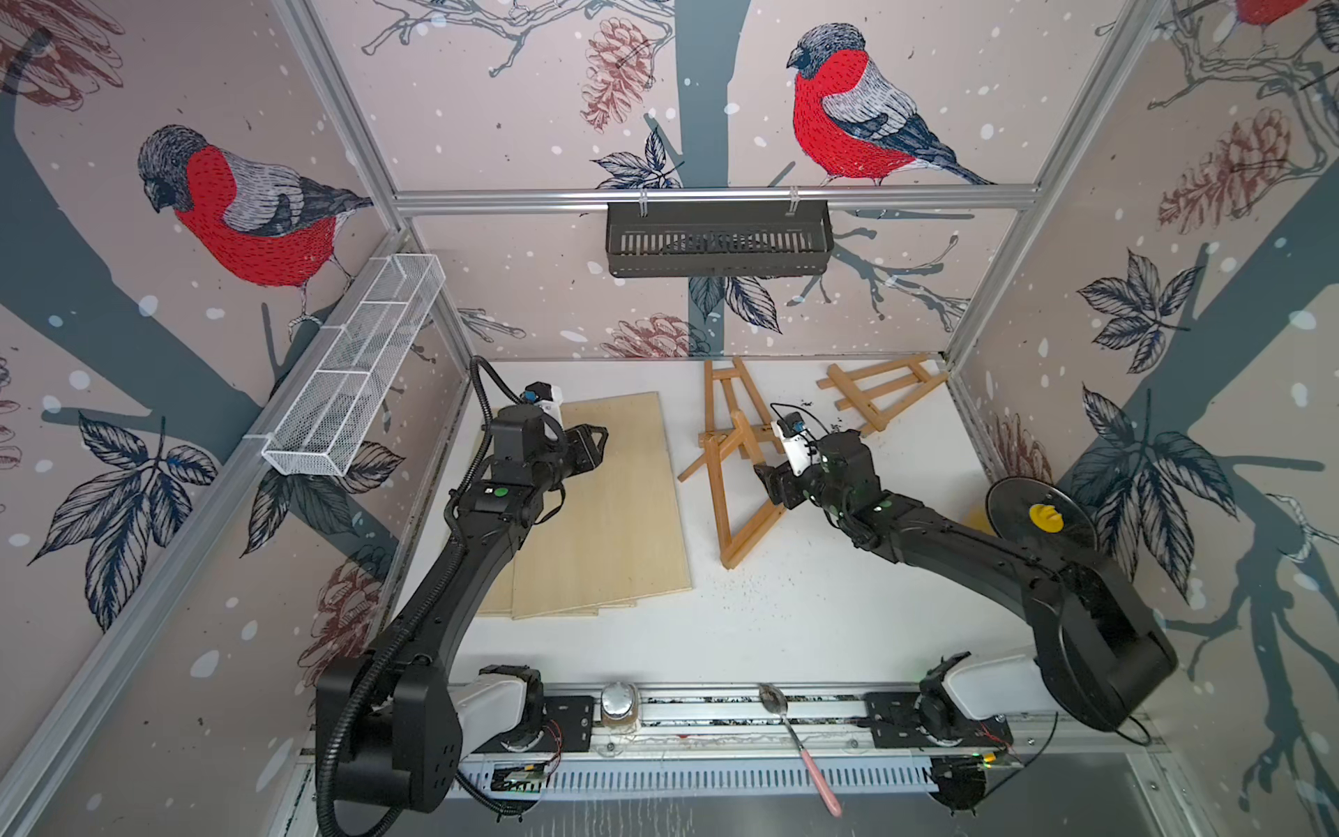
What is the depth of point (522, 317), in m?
1.188
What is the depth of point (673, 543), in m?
0.903
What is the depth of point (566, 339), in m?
1.232
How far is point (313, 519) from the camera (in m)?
0.773
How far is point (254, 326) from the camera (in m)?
0.685
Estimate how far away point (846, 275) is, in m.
1.107
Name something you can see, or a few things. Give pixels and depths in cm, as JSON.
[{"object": "black hanging basket", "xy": [670, 240], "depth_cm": 107.7}, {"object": "white wire mesh basket", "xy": [323, 425], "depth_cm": 72.0}]
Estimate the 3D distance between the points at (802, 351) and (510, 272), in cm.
70.6
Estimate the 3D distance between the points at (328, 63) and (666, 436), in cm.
82.6
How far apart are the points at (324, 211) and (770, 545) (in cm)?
93.3
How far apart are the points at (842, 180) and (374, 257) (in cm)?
86.3
